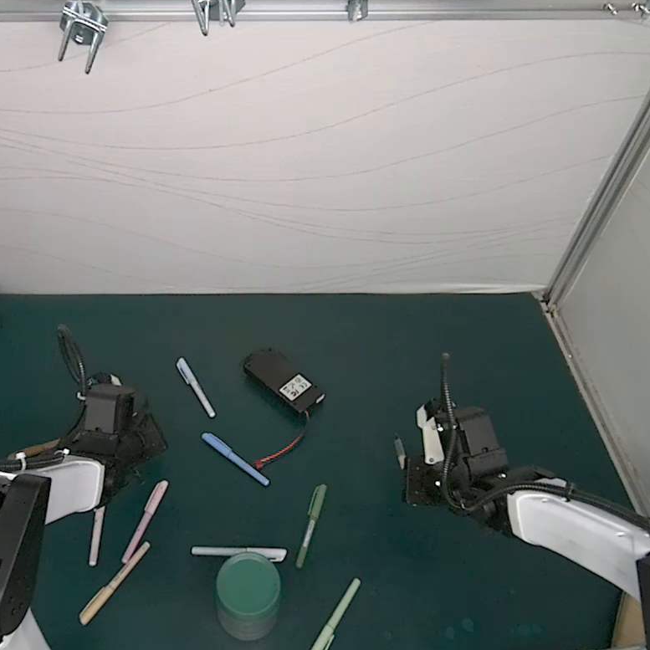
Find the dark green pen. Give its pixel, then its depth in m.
(314, 505), 0.942 m
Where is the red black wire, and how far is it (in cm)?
(258, 464), 99.4 cm
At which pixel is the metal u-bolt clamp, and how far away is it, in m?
(82, 21), 0.807 m
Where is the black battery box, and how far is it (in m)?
(292, 387), 1.074 m
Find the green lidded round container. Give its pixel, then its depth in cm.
(248, 586), 76.7 cm
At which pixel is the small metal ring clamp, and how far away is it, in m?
(356, 1), 0.798 m
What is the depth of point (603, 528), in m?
0.542
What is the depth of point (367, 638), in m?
0.827
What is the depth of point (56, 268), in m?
1.215
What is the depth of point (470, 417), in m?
0.730
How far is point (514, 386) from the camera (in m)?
1.118
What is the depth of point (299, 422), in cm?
104.4
